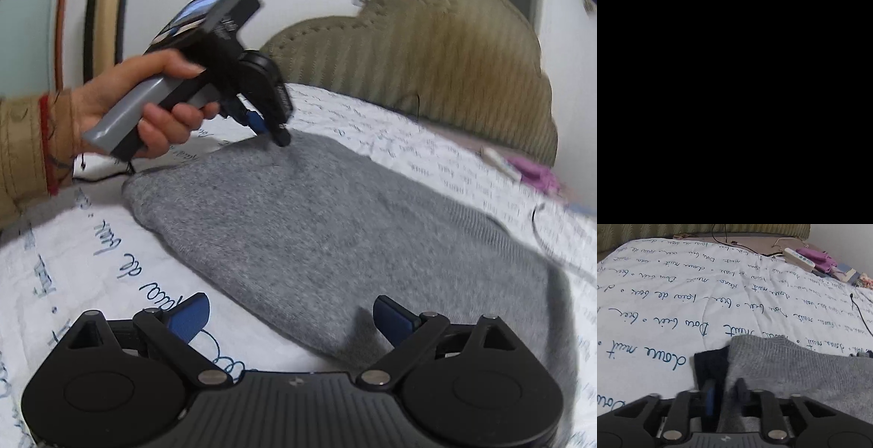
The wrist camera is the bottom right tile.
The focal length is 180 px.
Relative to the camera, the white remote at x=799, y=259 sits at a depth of 77.0 cm.
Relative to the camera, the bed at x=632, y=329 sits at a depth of 20.6 cm.
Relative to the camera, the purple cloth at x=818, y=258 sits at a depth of 83.1 cm.
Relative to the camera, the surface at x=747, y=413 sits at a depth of 9.5 cm.
